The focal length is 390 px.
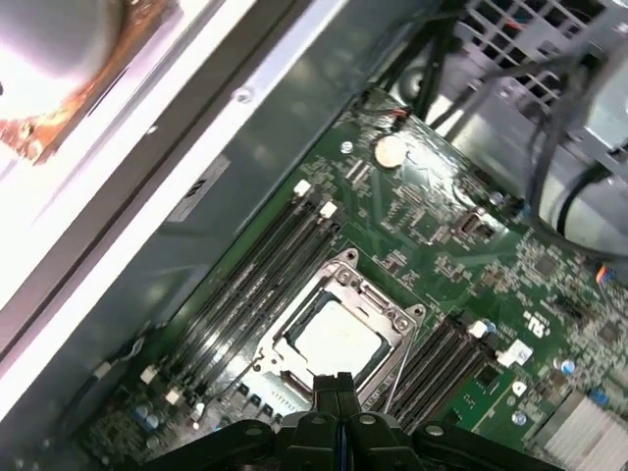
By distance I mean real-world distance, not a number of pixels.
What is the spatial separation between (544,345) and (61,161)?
35.2 centimetres

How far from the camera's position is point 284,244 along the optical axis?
247 mm

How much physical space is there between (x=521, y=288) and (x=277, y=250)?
157 mm

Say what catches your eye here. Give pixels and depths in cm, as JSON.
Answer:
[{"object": "cpu", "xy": [339, 338], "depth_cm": 24.0}]

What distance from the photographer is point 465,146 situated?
0.862 ft

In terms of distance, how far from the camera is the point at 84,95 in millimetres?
270

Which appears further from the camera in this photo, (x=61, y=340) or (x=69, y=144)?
(x=69, y=144)

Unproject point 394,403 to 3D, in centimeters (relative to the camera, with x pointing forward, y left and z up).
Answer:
(24.4, -5.2, -10.3)

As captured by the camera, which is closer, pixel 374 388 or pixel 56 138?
pixel 374 388

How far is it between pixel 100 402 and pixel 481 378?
0.235 m

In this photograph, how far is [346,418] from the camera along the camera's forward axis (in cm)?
11.5

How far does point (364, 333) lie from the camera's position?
0.240 m

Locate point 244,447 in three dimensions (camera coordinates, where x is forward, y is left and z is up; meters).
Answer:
(0.099, 0.017, -0.053)

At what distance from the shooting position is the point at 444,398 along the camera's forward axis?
0.792 ft

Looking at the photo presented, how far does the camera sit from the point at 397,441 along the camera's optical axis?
3.86 inches

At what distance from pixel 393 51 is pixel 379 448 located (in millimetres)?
248

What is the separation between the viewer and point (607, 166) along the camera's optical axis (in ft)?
0.581
